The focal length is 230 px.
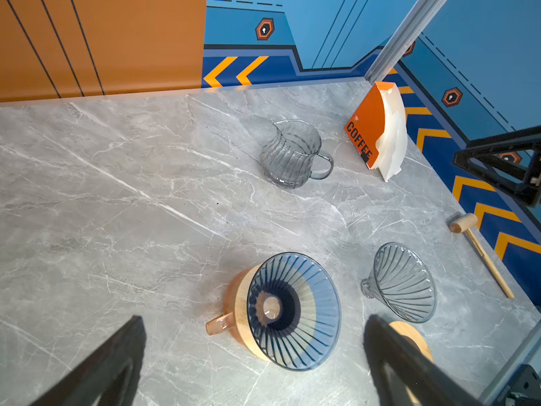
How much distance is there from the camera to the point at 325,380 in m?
0.34

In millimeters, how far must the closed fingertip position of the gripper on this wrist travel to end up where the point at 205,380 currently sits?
272

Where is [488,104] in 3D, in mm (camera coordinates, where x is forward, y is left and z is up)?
(592, -534, 227)

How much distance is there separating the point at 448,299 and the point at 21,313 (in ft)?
2.29

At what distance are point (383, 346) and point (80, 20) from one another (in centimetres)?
52.3

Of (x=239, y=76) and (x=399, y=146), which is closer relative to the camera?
(x=399, y=146)

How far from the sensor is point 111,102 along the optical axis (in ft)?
1.36

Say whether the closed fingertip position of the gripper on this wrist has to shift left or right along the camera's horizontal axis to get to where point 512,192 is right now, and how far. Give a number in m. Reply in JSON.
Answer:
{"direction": "right", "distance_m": 0.252}

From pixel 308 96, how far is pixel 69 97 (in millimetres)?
538

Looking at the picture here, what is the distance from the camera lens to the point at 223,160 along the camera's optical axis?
44.4 centimetres

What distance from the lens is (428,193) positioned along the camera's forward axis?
60.8 centimetres

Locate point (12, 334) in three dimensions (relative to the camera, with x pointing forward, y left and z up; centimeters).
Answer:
(24.8, 30.1, -14.3)

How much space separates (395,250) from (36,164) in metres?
0.58

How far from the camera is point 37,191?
1.030 feet

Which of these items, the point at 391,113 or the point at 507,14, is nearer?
the point at 391,113

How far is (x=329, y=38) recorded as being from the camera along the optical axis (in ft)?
1.95

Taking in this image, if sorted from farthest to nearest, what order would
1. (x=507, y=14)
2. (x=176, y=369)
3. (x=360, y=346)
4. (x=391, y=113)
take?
(x=507, y=14) → (x=391, y=113) → (x=360, y=346) → (x=176, y=369)

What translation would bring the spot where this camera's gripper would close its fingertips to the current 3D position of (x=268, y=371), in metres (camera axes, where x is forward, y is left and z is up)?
(0.229, -0.004, -0.172)

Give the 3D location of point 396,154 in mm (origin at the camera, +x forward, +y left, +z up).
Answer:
(518, -276, 100)

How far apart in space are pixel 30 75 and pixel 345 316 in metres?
0.66

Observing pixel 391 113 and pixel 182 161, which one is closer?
pixel 182 161

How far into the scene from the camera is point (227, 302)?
0.34 m

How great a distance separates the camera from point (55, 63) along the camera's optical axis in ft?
1.18

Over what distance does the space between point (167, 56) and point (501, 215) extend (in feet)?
2.85

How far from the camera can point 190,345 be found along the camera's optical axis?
304mm

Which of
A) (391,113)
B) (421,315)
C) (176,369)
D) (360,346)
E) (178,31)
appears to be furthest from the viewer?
(391,113)

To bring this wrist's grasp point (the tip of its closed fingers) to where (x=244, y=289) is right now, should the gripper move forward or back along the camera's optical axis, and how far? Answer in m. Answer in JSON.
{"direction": "forward", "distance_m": 0.163}
